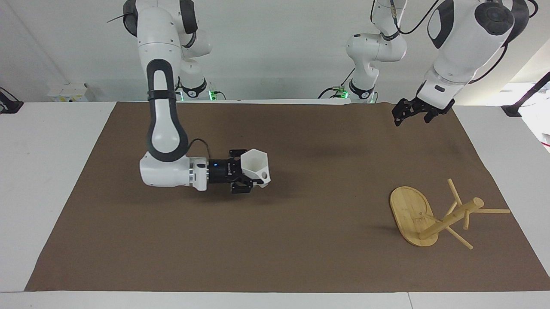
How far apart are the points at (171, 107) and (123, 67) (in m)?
1.42
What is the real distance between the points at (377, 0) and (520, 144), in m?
0.88
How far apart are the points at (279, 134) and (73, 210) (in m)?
0.81
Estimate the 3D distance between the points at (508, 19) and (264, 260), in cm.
81.6
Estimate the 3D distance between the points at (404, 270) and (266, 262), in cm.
43.1
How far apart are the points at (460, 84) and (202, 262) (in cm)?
83.8
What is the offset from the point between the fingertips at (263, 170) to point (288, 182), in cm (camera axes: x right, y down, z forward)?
9.0, 5.4, 16.0
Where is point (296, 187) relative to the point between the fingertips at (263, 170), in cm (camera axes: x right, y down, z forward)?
11.9, 7.3, 14.9
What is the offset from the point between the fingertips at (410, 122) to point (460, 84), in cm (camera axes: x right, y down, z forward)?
0.4, -5.8, -20.2
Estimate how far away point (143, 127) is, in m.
1.14
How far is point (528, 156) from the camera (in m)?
1.11
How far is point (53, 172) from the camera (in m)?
1.00
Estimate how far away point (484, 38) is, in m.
0.48
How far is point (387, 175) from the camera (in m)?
1.02
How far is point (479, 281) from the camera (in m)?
0.81
